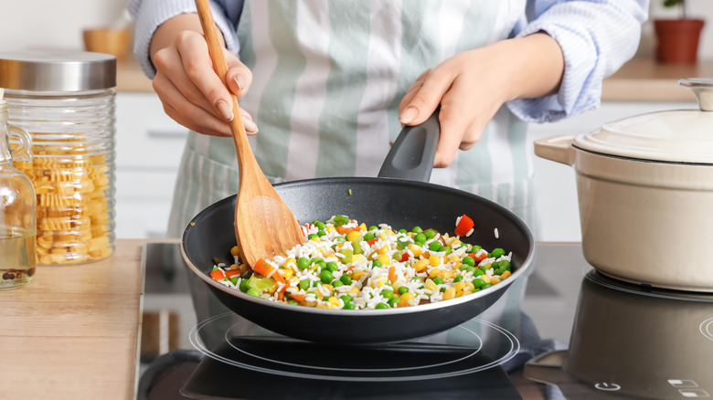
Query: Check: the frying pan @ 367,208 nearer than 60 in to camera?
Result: yes
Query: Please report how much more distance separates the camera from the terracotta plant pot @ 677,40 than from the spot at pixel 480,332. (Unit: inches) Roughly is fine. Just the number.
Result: 46
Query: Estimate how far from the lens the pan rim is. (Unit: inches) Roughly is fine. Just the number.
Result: 32
